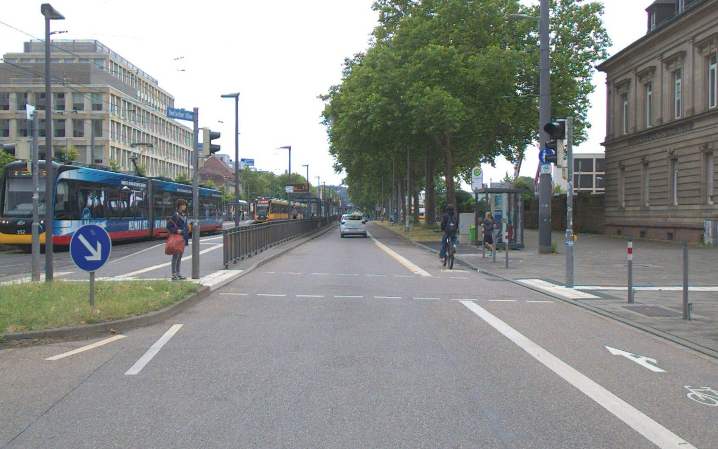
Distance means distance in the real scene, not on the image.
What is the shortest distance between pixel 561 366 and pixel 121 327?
5238 mm

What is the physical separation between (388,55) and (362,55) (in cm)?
1010

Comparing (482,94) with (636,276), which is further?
(482,94)

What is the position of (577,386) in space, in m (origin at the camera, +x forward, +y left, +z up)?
(6.92, -1.99, -1.41)

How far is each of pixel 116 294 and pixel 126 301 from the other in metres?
1.29

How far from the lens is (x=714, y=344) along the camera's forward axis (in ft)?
29.5

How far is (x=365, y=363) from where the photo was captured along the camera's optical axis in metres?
7.80

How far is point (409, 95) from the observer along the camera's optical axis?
42939 millimetres

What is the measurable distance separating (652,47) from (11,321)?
3608 cm

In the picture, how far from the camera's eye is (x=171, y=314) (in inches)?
415

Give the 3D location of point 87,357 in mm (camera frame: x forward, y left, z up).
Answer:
(7824, 2822, -1312)

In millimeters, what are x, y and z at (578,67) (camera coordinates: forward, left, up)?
(48899, -14212, 9699)

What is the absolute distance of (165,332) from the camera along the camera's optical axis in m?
9.29

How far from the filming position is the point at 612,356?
27.0 feet

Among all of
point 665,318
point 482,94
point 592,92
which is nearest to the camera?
point 665,318

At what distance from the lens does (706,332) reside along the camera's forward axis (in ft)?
32.2

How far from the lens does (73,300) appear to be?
10.1 m

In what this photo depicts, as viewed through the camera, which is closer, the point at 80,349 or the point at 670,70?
the point at 80,349

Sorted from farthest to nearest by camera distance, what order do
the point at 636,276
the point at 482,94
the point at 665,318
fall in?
the point at 482,94 > the point at 636,276 > the point at 665,318

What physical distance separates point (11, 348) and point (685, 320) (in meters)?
8.88

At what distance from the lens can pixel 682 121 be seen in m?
34.0

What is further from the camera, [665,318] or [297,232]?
[297,232]

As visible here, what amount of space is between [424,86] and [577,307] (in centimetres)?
3865
